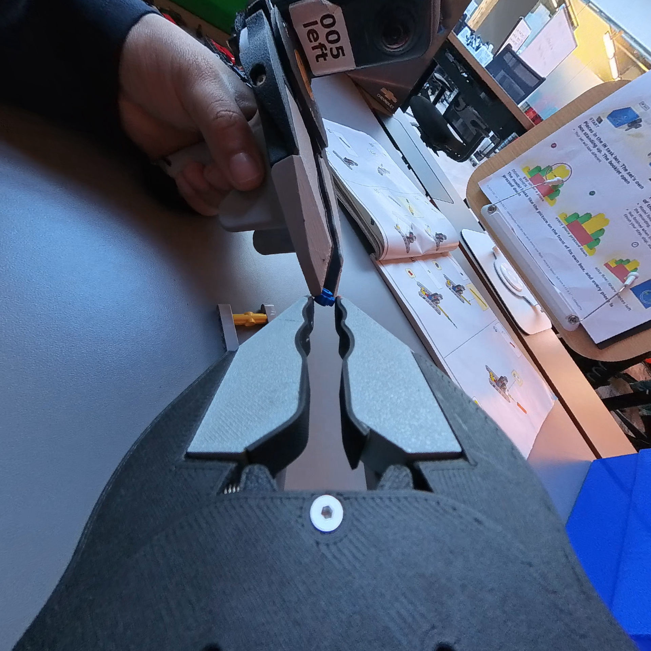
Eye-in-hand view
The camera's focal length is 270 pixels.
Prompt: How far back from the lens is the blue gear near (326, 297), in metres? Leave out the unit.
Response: 0.144

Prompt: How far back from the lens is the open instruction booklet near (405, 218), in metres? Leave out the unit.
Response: 0.359

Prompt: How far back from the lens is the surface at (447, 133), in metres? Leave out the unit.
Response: 2.091

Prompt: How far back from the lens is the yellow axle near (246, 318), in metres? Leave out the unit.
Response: 0.186

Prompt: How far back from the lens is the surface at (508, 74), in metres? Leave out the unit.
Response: 2.050

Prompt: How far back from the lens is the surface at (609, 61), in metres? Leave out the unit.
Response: 4.304

